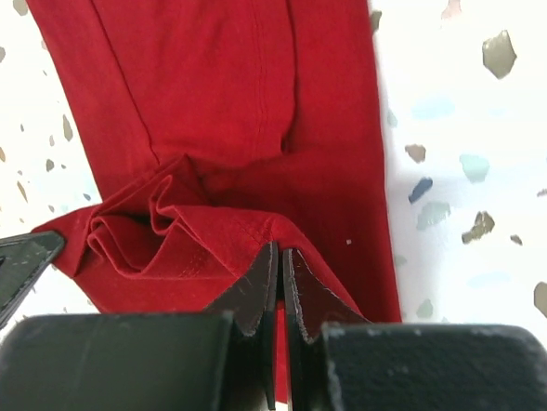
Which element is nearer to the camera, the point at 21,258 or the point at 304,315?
the point at 304,315

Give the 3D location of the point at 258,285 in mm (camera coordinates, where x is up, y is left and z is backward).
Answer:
(-21, 4, -97)

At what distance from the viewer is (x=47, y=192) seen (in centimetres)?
38.1

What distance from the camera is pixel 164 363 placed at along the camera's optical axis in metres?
0.03

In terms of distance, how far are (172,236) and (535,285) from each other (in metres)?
0.18

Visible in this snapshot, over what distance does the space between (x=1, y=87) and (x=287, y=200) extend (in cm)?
32.7

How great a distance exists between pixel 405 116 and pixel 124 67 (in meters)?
0.19

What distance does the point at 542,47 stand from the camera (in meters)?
0.14

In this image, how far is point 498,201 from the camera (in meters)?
0.17

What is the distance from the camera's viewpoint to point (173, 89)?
23.9 centimetres

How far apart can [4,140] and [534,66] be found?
46.3cm

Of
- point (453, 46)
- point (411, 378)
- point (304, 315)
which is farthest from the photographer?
point (453, 46)

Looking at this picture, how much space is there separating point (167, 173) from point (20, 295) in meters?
0.13

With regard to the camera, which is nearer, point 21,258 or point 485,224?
point 485,224

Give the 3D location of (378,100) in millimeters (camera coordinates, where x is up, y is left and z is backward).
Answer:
(52, -53, -182)

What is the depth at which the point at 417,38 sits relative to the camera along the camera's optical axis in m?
0.17

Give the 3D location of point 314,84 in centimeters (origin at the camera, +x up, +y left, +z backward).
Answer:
(6.4, -2.1, -19.1)

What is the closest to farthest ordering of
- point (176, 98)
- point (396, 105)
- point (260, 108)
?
point (396, 105), point (260, 108), point (176, 98)

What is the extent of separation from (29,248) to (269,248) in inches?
7.73

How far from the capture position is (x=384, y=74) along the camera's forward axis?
0.18 metres

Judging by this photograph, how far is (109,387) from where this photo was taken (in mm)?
30

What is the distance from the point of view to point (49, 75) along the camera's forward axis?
12.40 inches

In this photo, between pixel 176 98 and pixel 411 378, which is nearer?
pixel 411 378
